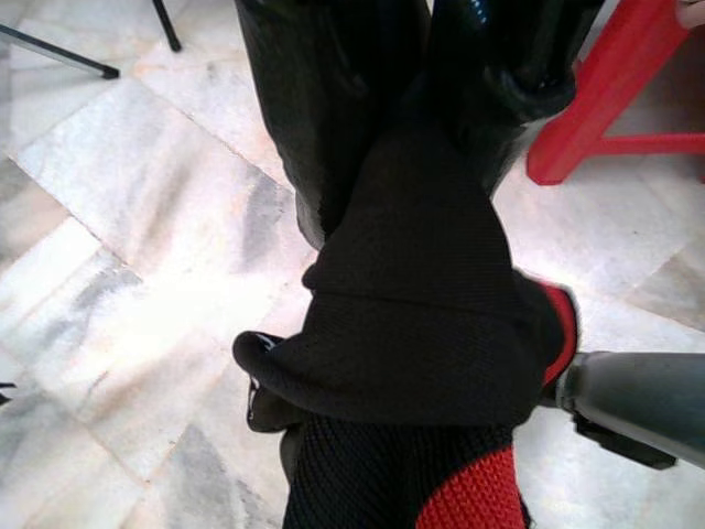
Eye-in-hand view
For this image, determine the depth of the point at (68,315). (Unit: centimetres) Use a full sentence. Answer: The point at (68,315) appears at a camera distance of 85.7 centimetres.
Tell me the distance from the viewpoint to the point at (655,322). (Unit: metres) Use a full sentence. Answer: The point at (655,322) sits 0.727 metres from the camera.
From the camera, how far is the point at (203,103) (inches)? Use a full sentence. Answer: Along the camera's viewing axis, the point at (203,103) is 36.8 inches out.
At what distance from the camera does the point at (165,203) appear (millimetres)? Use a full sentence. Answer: In this image, the depth of the point at (165,203) is roughly 892 millimetres.
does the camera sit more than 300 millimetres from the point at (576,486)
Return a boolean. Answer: True
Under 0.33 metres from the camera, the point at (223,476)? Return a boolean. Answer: False
